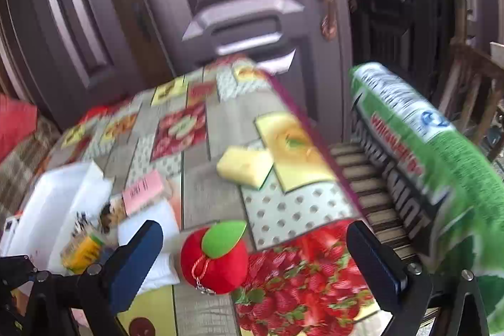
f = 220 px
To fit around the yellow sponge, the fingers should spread 1.8 inches.
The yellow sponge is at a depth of 10.5 inches.
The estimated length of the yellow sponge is 2.6 inches.
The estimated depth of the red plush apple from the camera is 6.9 inches.
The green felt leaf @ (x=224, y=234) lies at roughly 7.1 inches from the camera.
